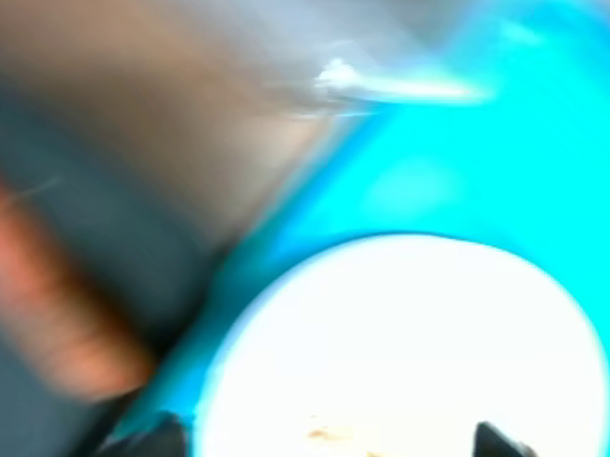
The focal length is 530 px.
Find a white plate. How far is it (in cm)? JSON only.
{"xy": [418, 335], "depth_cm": 25.0}
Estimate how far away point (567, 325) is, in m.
0.266
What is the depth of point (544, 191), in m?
0.261
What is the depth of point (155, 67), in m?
0.221
